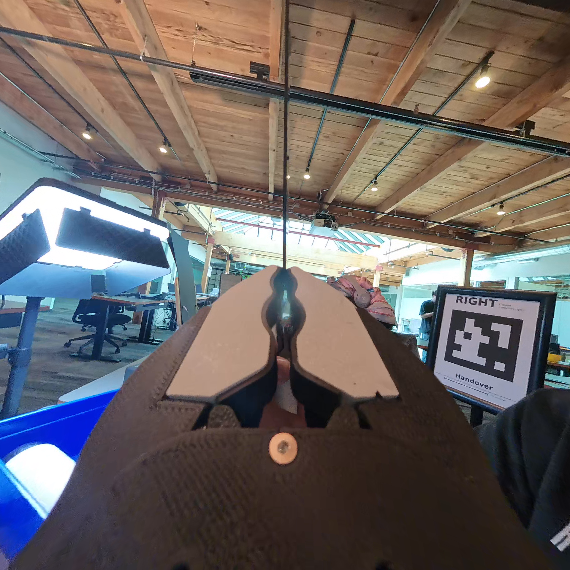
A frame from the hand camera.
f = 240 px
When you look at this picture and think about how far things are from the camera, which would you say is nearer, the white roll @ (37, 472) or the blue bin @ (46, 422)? The white roll
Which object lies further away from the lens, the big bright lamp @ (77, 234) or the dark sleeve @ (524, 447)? The big bright lamp
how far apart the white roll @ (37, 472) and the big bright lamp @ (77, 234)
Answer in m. 0.33 m
